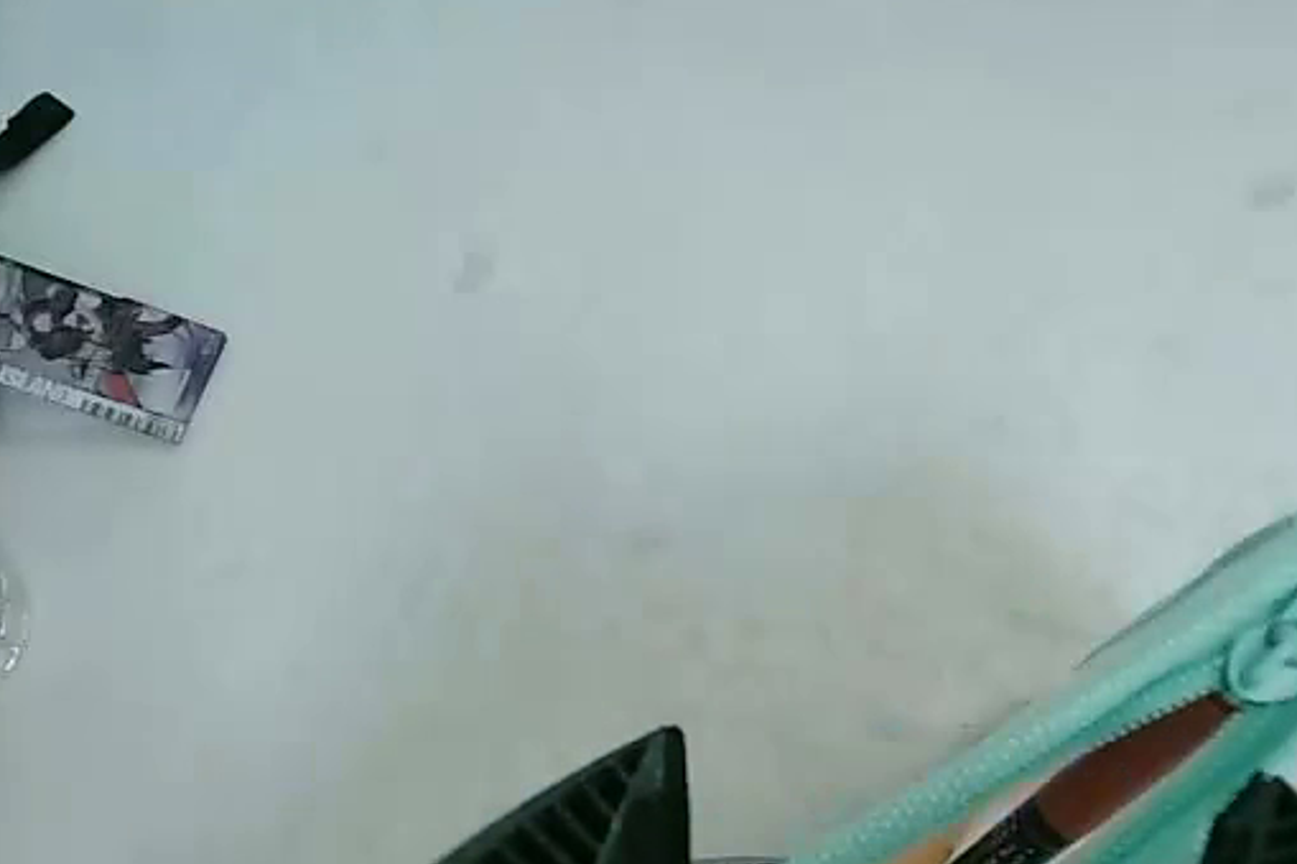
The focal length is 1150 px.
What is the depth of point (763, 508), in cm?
39.2
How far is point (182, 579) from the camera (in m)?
0.432
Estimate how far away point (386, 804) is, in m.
0.385
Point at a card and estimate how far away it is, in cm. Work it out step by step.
Pixel: (103, 355)
Endpoints: (47, 400), (86, 286)
Apparent span = sqrt((86 - 47)^2 + (400 - 286)^2) = 120 px
Real span: about 4.8 cm
Depth = focal length * real span / apparent span = 1150 * 4.8 / 120 = 46.0 cm
